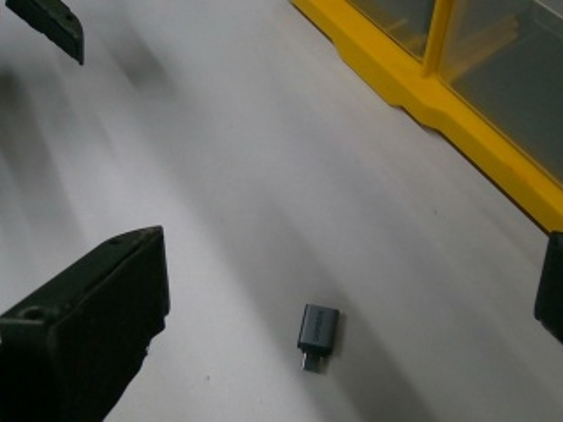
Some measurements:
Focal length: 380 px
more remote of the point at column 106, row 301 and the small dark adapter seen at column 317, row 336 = the small dark adapter seen at column 317, row 336
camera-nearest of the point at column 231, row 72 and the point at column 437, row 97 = the point at column 437, row 97
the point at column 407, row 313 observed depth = 6.4 inches
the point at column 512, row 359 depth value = 5.8 inches
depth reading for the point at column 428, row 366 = 6.0 inches
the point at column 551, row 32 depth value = 4.8 inches
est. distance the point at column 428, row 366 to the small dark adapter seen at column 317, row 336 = 1.8 inches
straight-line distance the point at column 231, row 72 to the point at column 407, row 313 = 7.0 inches
